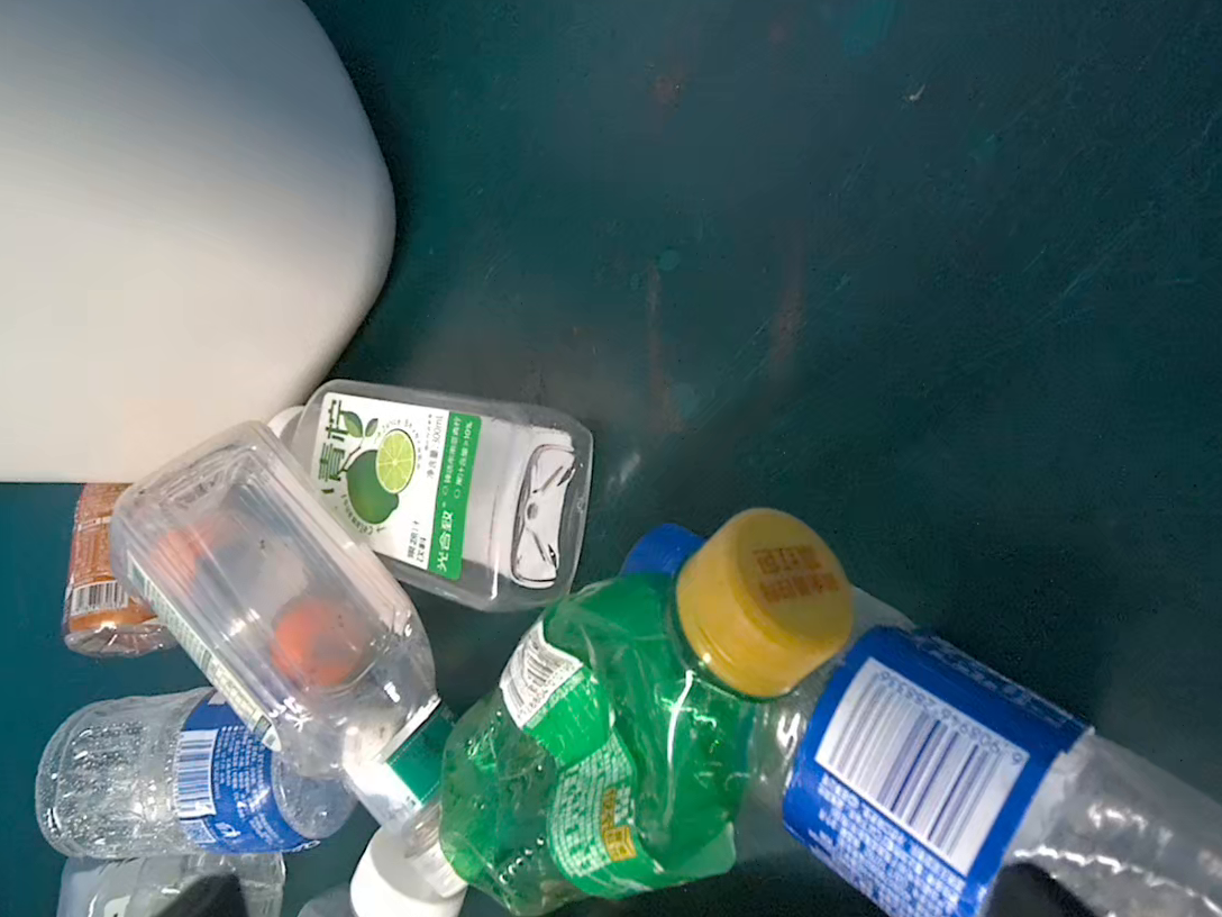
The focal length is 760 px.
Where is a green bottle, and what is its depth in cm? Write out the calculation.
Position in the image: (594, 764)
Opposite edges: (519, 645), (747, 763)
Apparent span = √((747 - 519)² + (763 - 645)²) = 257 px
Real span ≈ 6.1 cm
Distance = focal length × real span / apparent span = 760 × 6.1 / 257 = 18.0 cm
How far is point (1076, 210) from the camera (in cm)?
18.5
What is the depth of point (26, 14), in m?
0.21
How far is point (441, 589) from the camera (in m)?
0.26
